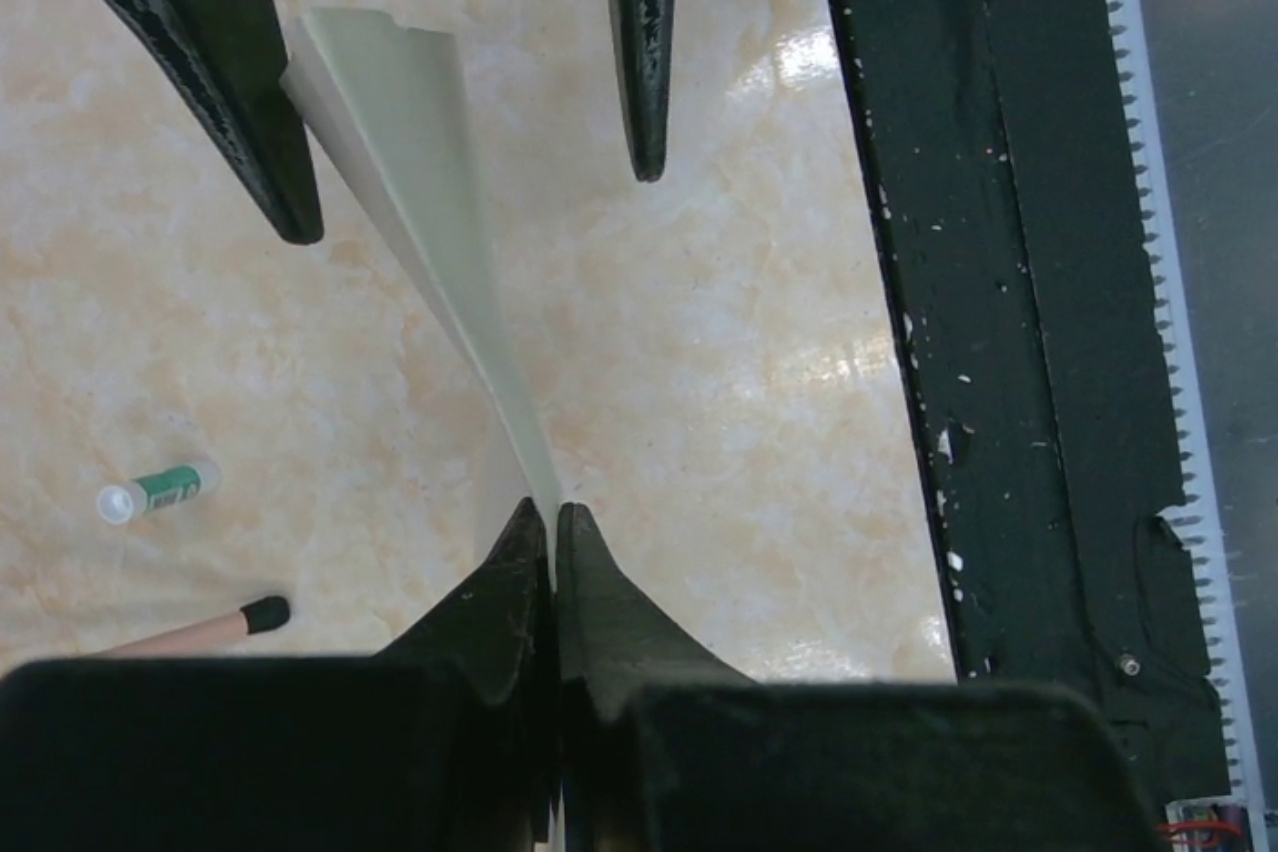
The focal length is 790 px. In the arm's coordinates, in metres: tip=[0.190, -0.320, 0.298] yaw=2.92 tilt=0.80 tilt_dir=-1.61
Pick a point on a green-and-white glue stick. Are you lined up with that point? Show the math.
Green-and-white glue stick: pixel (135, 496)
Going straight down, the gripper lands at: (651, 412)
Offset right in the picture ≈ -0.252 m
Offset up in the picture ≈ -0.039 m
Picture right, in the arm's axes = (cos(yaw), sin(yaw)) = (cos(2.92), sin(2.92)) = (-0.976, 0.220)
Picture up, in the arm's axes = (-sin(yaw), cos(yaw)) = (-0.220, -0.976)
Move = offset right · picture right + offset up · picture up = -0.252 · (-0.976, 0.220) + (-0.039) · (-0.220, -0.976) = (0.255, -0.017) m
New position = tip + move = (0.190, -0.320) + (0.255, -0.017) = (0.445, -0.337) m
Distance to move = √(0.255² + (-0.017)²) = 0.256 m
Lined up (within 0.02 m)? 0.256 ≥ 0.02, so no
